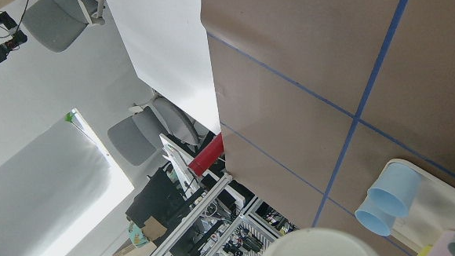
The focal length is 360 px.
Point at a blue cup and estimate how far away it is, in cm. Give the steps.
Location: (392, 192)
Endpoints: (384, 210), (406, 165)
Apparent span = √((406 − 384)² + (210 − 165)²) = 50 px
Real span ≈ 9.7 cm
Depth = focal length × real span ÷ apparent span = 360 × 9.7 ÷ 50 = 69.8 cm
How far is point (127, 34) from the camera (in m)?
1.536
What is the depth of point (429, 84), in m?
0.539
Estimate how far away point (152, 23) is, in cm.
129.9
